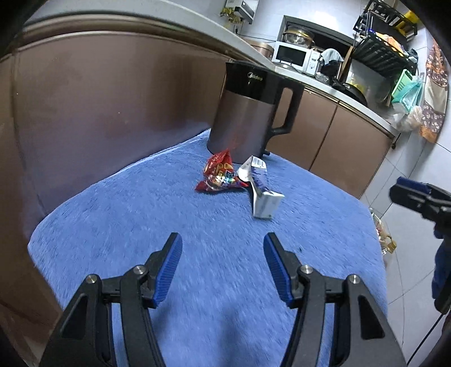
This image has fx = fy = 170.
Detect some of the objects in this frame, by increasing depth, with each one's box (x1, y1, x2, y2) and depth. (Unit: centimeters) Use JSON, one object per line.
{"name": "red snack bag", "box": [195, 149, 248, 192], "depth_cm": 31.2}
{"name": "electric kettle", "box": [207, 62, 304, 164], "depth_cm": 33.4}
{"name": "black wok", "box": [332, 79, 368, 107], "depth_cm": 73.3}
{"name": "white microwave oven", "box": [272, 41, 320, 76], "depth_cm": 105.3}

